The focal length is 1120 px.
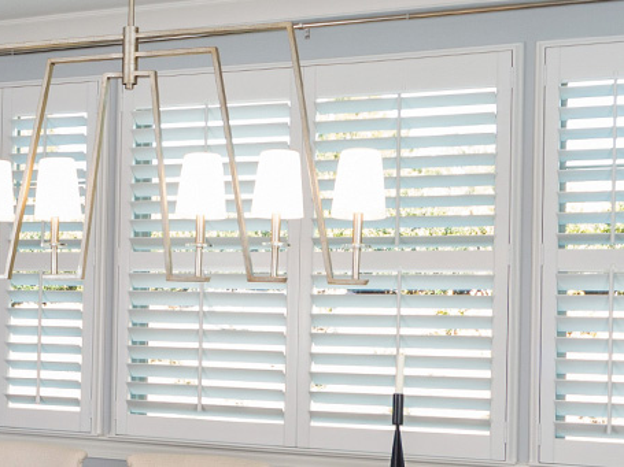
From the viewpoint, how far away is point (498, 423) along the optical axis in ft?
12.2

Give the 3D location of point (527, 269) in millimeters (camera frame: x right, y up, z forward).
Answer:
(687, -115, 3744)

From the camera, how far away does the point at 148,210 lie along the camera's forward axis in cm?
407

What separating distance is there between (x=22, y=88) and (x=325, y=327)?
1522 millimetres

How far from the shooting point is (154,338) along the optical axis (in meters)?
4.05

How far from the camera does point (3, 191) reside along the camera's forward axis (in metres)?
2.28

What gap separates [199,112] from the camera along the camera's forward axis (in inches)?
159

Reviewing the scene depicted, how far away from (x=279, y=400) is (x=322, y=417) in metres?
0.17

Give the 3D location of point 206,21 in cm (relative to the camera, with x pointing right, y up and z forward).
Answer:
(-38, 77, 406)

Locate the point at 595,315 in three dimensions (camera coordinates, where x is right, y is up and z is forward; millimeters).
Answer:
(879, -258, 3657)

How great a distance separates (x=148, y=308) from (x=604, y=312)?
5.11 feet

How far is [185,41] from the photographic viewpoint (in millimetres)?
4092

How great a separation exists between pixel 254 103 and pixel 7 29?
3.56 feet

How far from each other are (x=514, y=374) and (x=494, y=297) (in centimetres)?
25

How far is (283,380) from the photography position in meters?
3.91

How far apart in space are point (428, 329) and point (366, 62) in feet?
3.05

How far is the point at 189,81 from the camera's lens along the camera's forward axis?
407 cm

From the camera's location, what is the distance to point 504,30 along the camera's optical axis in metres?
3.81
